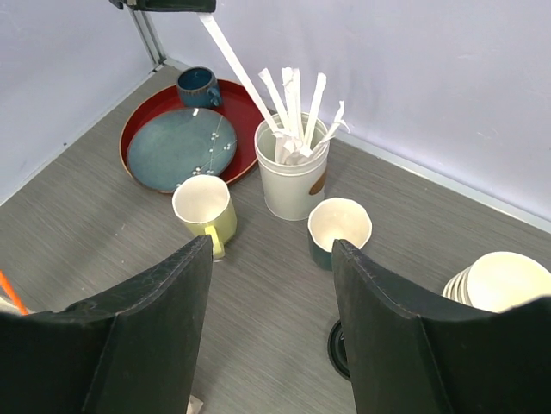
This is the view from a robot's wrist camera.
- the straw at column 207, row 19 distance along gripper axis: 28.3 cm
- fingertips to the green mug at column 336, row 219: 33.9 cm
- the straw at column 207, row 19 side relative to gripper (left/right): left
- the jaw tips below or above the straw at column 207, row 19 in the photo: below
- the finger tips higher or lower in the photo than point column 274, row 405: higher
